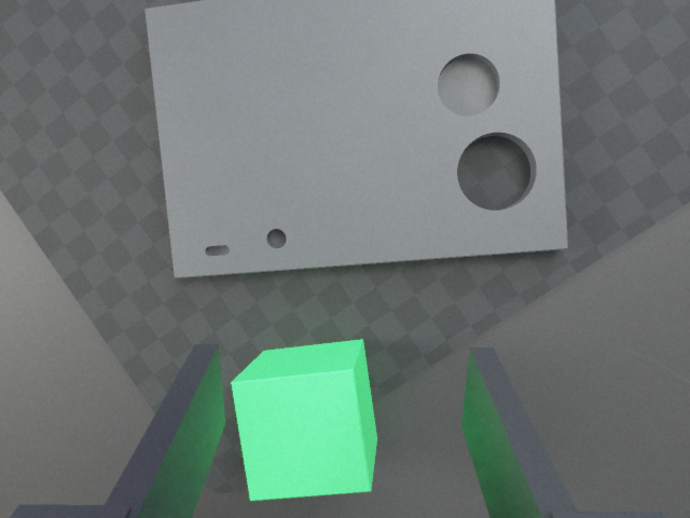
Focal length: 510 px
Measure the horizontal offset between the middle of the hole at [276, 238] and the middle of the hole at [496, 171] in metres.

approx. 0.095 m

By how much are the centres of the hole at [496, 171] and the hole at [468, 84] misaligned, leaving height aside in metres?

approx. 0.036 m

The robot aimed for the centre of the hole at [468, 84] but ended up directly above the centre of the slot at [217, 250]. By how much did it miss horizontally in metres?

approx. 0.125 m

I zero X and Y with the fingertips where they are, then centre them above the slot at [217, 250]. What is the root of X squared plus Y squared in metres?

approx. 0.071 m

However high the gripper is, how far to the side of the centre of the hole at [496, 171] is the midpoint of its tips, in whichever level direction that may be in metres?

approx. 0.075 m

